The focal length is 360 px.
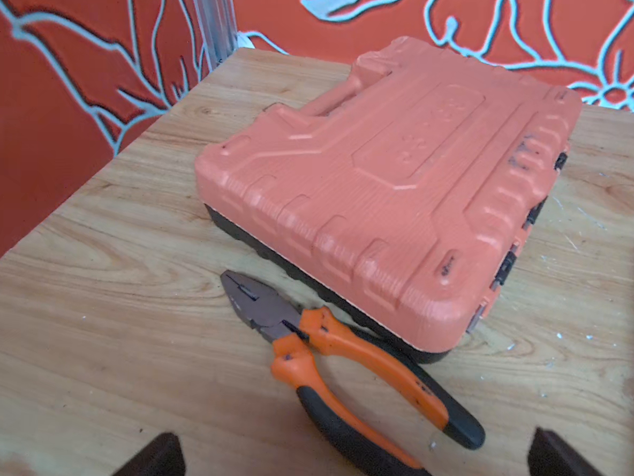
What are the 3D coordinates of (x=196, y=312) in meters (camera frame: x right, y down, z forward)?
(-0.072, 0.043, 0.226)

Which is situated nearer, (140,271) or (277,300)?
(277,300)

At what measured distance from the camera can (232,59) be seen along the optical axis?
475 millimetres

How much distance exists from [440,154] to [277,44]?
1.166 ft

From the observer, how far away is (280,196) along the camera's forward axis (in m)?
0.210

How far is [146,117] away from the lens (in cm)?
41.9

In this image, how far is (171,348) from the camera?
212 millimetres

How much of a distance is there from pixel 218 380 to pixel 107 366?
62mm

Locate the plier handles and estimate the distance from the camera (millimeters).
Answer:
[355,436], 159 millimeters

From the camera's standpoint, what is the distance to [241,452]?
17.4cm

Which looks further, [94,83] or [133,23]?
[133,23]

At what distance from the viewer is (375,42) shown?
46.0 cm

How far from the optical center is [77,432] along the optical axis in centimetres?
18.5

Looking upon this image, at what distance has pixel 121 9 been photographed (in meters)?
0.365

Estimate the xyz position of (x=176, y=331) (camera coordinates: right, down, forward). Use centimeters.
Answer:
(-8.1, 5.2, 21.9)

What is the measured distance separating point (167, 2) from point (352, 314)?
39.8 cm

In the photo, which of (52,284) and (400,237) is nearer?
(400,237)

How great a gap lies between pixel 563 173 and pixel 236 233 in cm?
28.9
